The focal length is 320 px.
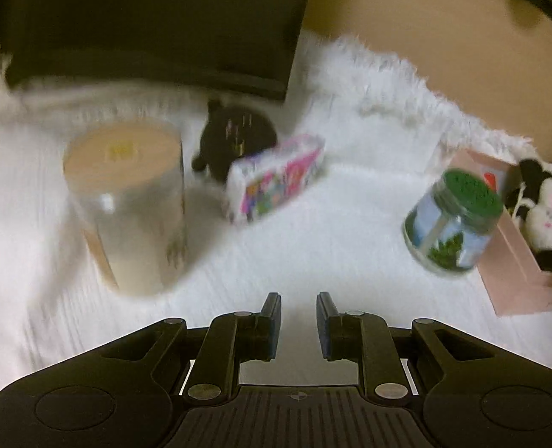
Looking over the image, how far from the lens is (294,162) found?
27.2 cm

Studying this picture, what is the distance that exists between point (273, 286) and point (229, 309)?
0.04 m

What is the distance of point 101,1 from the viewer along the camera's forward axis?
0.719 ft

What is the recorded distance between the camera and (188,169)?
12.53 inches

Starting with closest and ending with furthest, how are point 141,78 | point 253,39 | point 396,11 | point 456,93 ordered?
point 253,39 → point 141,78 → point 396,11 → point 456,93

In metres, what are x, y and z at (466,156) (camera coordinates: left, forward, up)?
(-0.224, 0.324, 0.081)

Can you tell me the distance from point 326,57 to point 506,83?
268mm

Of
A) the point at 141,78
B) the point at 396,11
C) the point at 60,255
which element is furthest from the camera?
the point at 396,11

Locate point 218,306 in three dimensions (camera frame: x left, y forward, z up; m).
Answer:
(0.042, 0.223, -0.060)

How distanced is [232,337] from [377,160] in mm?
326

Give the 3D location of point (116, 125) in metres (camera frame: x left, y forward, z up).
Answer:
(0.104, 0.183, 0.064)

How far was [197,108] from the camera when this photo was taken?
327 mm

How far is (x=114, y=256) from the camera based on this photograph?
0.17 metres

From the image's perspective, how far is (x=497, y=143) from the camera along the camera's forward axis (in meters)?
0.37

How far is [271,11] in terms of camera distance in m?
0.22

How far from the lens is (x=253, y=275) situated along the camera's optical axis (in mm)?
247

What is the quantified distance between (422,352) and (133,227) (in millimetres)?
150

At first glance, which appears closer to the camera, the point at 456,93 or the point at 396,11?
the point at 396,11

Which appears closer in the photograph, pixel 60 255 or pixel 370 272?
pixel 60 255

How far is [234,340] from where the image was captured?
8.5 cm

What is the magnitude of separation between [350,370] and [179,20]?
31.8cm

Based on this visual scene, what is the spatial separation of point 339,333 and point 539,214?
0.30 m
